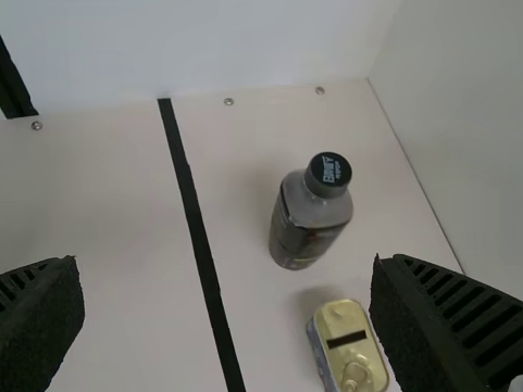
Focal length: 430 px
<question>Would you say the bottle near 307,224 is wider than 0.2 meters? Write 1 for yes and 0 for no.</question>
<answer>0</answer>
